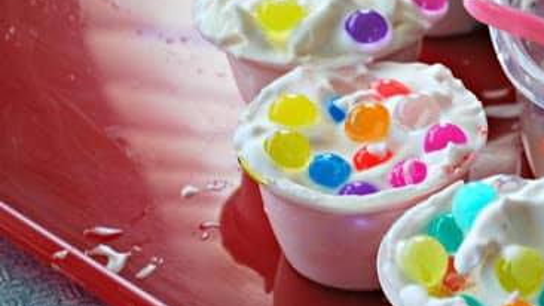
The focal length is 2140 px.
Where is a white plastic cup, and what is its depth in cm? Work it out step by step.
Position in the image: (336, 236)
Endpoints: (278, 244), (462, 177)
Span in pixels = √((462 − 278)² + (244 − 177)²) = 196 px
Real span ≈ 5.3 cm
Depth = focal length × real span / span in pixels = 2140 × 5.3 / 196 = 57.9 cm
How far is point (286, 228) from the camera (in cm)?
58.8
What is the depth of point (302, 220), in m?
0.580
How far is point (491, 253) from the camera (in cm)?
53.7
